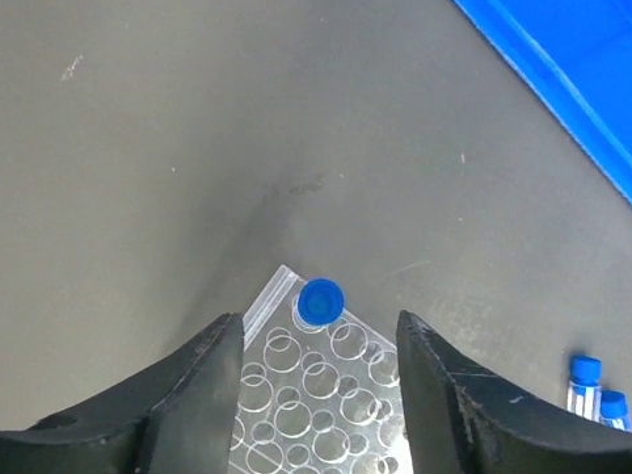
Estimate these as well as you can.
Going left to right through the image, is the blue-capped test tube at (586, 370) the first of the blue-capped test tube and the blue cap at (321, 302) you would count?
No.

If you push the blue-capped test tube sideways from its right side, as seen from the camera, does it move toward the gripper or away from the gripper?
Toward the gripper.

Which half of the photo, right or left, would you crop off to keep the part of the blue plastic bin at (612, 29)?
Left.

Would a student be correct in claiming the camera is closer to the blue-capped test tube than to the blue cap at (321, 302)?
No.

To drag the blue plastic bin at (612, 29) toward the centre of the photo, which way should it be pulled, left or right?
Left.

